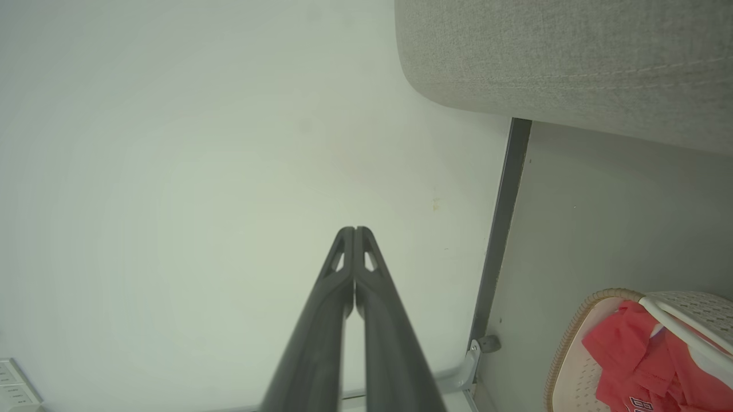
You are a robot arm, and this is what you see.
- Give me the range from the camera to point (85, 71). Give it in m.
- Depth: 0.439 m.
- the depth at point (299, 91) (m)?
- Maybe 0.518 m.
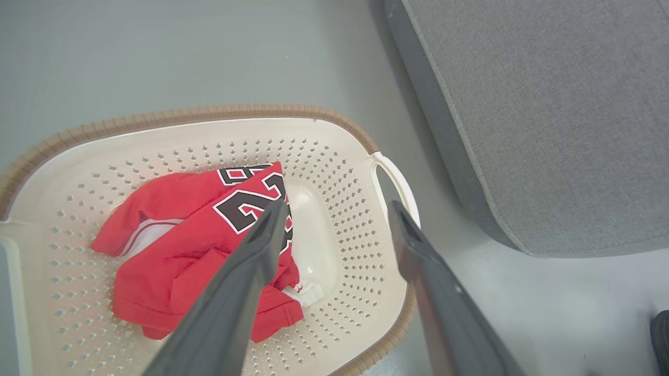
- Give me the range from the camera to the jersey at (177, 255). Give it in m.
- Depth: 0.263 m.
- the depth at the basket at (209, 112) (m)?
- Maybe 0.210 m.
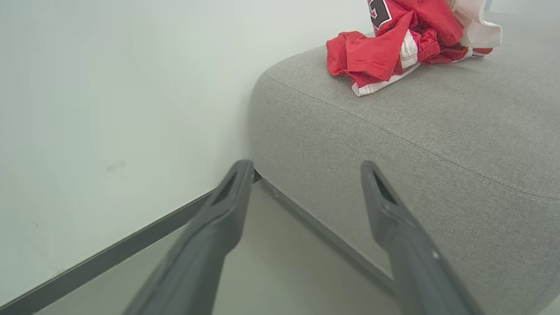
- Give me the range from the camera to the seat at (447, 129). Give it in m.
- Depth: 0.316 m.
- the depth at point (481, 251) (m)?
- Maybe 0.277 m.
